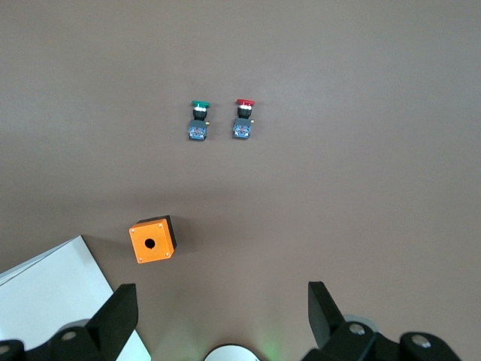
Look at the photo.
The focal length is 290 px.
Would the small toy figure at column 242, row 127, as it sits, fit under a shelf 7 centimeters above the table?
yes
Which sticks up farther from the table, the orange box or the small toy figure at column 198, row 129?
orange box
